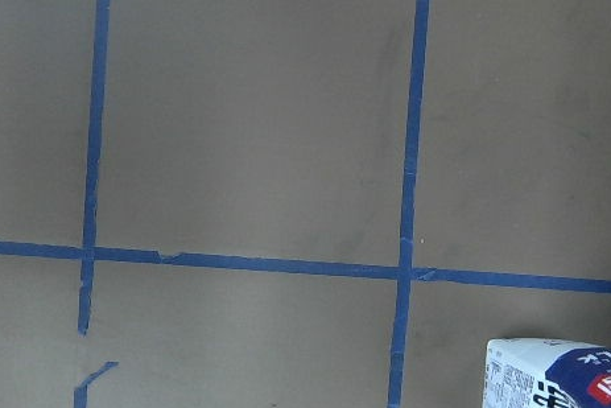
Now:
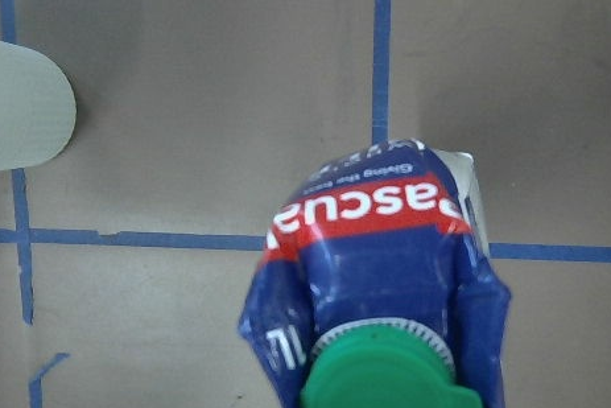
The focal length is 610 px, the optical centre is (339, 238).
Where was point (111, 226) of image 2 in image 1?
[172, 248]
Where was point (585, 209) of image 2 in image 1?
[572, 248]
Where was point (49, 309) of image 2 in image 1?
[105, 321]
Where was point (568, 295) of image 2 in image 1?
[558, 319]
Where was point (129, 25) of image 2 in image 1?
[206, 80]
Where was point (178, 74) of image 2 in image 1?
[244, 122]
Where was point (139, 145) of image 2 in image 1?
[204, 179]
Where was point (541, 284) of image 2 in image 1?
[537, 309]
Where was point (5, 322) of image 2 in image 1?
[61, 332]
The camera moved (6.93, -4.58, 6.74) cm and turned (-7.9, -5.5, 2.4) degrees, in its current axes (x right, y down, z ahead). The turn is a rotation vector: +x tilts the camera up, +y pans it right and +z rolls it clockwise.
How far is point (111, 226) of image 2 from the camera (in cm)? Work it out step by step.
Match in image 1: (172, 248)
Lens distortion: small
Corrected for the turn = (172, 248) rotated by (7.9, 5.5, -2.4) degrees = (232, 170)
Shift in x = 232 - 111 = 121 px
Pixels from centre = 232 - 339 = -107 px
Depth = (focal length · move right - pixels from centre · move ahead) / shift = (610 · 6.93 - (-107) · 6.74) / 121 = (4227.3 - (-721.18)) / 121 = 4948.48 / 121 = 40.9 cm
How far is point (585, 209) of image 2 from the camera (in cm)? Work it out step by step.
Match in image 1: (572, 248)
Lens distortion: small
Corrected for the turn = (572, 248) rotated by (7.9, 5.5, -2.4) degrees = (643, 150)
Shift in y = 150 - 209 = -59 px
Pixels from centre = 150 - 238 = -88 px
Depth = (focal length · move down - pixels from centre · move ahead) / shift = (610 · (-4.58) - (-88) · 6.74) / (-59) = (-2793.8 - (-593.12)) / (-59) = -2200.68 / (-59) = 37.3 cm
